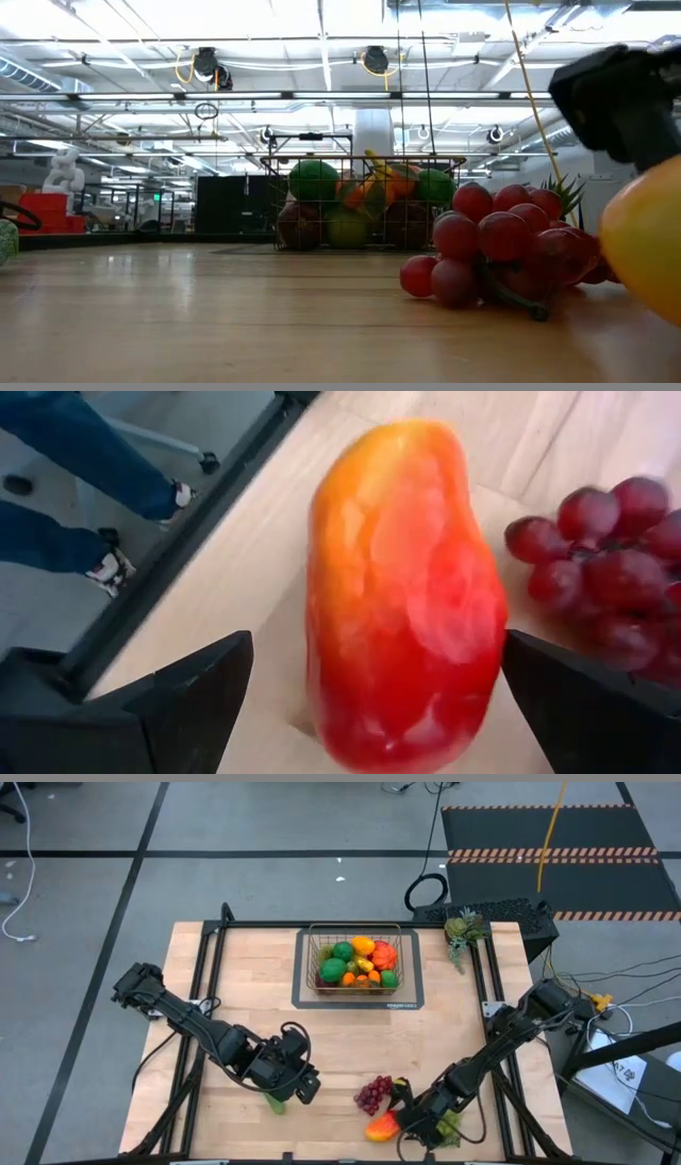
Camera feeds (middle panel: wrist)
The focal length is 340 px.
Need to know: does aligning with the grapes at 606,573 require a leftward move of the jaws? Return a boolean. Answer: False
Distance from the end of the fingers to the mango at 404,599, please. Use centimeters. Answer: Approx. 2.9 centimeters.
